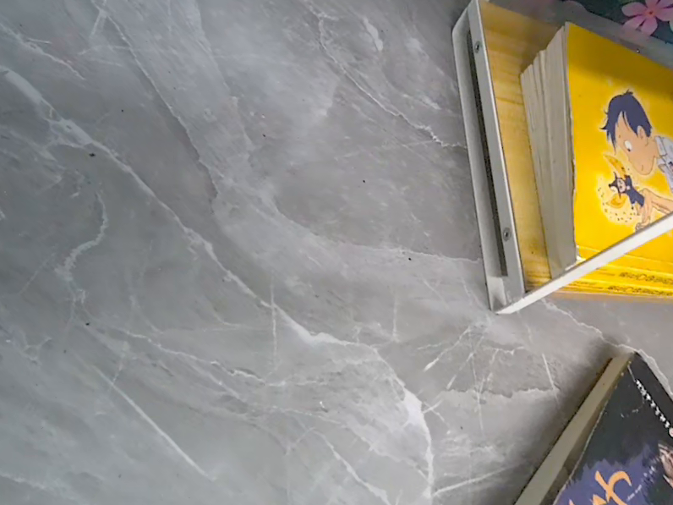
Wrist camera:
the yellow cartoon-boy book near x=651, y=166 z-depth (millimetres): 342
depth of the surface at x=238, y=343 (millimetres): 292
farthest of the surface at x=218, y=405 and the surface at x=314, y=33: surface at x=314, y=33
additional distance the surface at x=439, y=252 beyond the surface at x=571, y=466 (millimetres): 49
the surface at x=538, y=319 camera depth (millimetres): 354
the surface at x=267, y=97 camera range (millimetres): 347
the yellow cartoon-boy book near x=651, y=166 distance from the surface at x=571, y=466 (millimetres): 186
